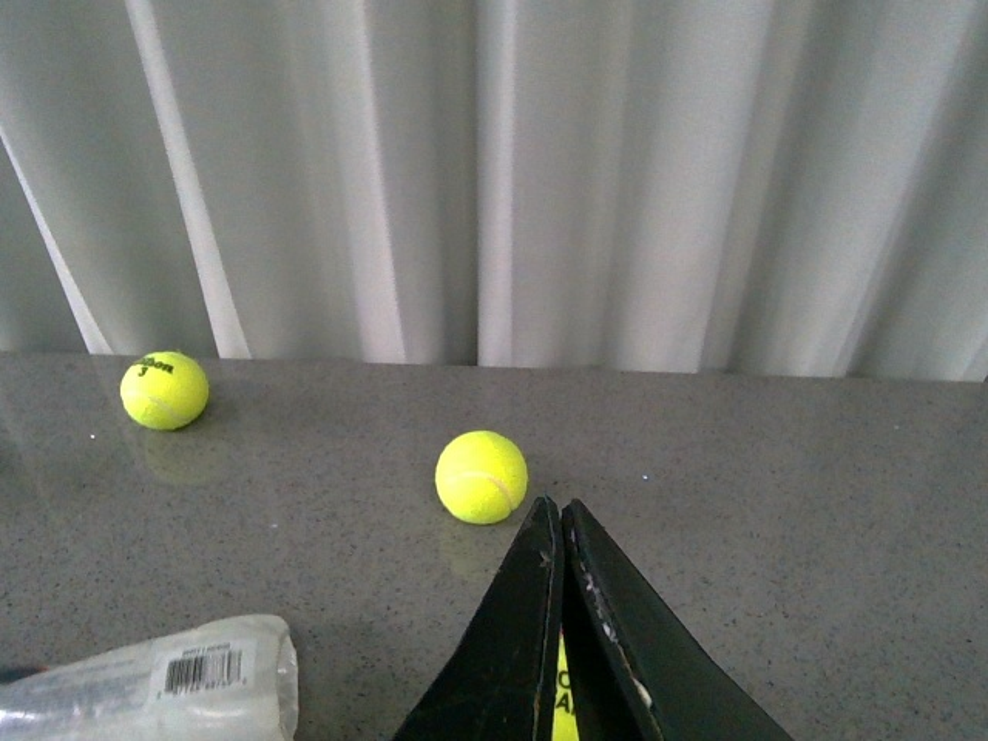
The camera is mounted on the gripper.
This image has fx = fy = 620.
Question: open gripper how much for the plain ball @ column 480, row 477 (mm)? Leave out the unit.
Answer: 68

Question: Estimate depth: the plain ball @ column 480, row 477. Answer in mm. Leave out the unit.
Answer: 429

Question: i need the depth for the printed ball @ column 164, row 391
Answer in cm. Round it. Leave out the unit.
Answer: 52

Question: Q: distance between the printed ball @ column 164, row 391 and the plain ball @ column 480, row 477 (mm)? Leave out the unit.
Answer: 296

